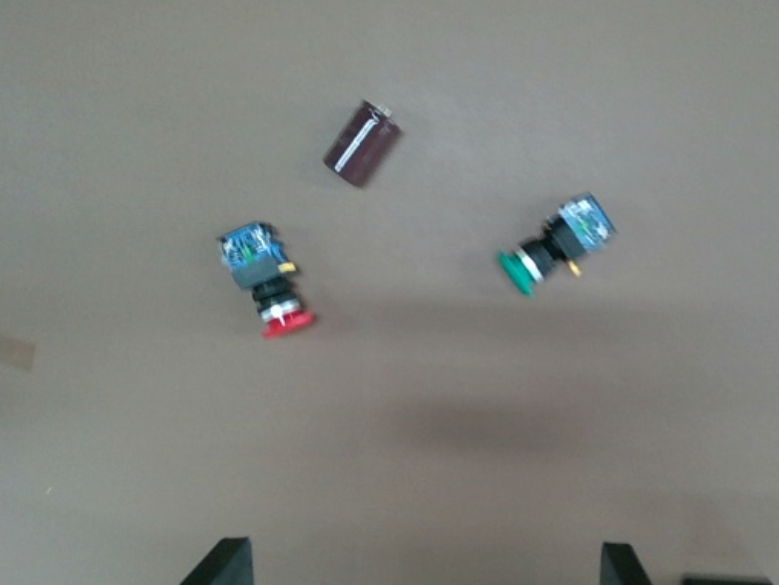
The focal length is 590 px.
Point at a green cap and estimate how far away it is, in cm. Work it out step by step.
Position in the image: (513, 264)
Edge pixels: (504, 252), (531, 293)
Size in pixels = √((531 − 504)² + (293 − 252)²) = 49 px
Actual size ≈ 3.4 cm
Depth = focal length × actual size ÷ size in pixels = 590 × 3.4 ÷ 49 = 40.9 cm
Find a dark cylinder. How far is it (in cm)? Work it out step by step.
Position in the image: (369, 133)
Edge pixels: (341, 175), (386, 110)
Size in pixels = √((386 − 341)² + (175 − 110)²) = 79 px
Actual size ≈ 5.3 cm
Depth = focal length × actual size ÷ size in pixels = 590 × 5.3 ÷ 79 = 39.6 cm
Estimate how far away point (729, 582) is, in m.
0.487
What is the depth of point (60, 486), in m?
0.479
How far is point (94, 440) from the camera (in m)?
0.470
